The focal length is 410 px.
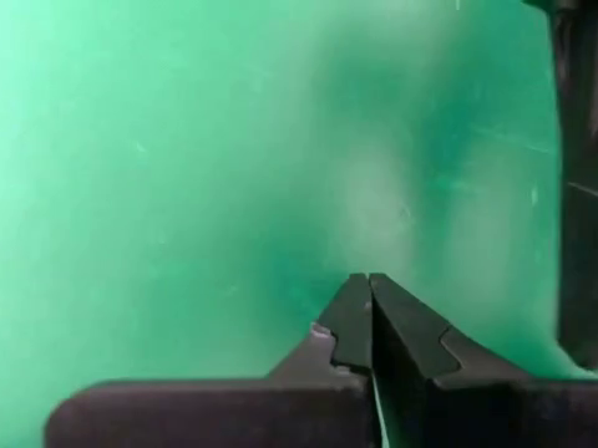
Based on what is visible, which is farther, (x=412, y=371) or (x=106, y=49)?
(x=106, y=49)

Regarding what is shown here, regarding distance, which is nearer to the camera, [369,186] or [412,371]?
[412,371]

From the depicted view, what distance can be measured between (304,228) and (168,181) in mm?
45

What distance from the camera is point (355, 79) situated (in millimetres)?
129

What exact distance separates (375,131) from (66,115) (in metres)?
0.10

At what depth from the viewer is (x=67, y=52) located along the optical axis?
12.9 cm

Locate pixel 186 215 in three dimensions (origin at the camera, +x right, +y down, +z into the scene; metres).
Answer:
(-0.035, -0.002, 0.129)

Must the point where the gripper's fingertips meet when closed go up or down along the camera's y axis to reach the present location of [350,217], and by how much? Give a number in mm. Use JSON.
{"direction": "up", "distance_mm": 21}

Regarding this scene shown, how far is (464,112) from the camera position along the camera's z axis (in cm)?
12.9

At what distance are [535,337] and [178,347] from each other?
0.381 ft

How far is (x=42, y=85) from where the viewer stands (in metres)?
0.13

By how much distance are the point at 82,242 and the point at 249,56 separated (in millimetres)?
77

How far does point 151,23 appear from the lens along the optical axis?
129 mm

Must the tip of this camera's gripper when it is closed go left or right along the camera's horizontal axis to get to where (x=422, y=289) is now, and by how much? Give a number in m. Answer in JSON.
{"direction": "right", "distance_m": 0.022}

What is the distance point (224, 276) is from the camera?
0.422 ft

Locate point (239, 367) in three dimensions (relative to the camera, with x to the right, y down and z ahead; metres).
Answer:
(-0.018, 0.045, 0.129)

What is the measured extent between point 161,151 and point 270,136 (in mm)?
34

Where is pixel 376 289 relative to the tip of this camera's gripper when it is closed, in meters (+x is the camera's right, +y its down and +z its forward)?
(-0.001, -0.004, -0.016)

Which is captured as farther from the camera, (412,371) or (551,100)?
(551,100)

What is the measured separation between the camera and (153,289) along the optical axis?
129mm

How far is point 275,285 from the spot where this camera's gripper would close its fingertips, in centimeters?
3.3

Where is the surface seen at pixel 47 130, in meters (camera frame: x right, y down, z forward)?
(-0.076, -0.029, 0.129)

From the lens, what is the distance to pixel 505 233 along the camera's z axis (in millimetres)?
129

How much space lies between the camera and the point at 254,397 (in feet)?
0.12

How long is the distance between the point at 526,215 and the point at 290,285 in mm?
81
